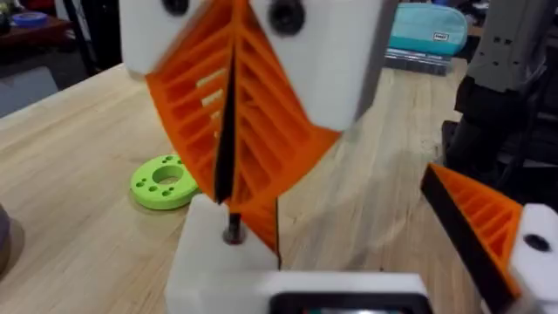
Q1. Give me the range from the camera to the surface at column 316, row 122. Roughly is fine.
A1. 4 inches

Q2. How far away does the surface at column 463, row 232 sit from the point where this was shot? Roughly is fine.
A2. 6 inches

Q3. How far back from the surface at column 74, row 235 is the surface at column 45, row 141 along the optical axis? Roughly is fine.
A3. 5 inches

